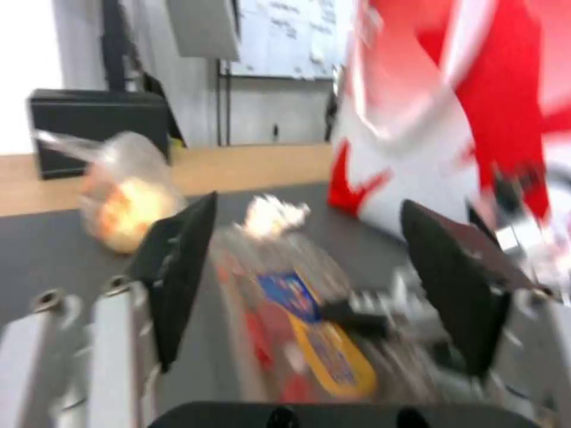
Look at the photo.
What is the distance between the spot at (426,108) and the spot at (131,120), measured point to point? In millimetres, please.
451
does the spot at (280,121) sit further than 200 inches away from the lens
no
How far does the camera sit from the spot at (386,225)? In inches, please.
14.8
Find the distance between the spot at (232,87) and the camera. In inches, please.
111.4
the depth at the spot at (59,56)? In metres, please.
0.566
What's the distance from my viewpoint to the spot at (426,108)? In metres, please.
0.254
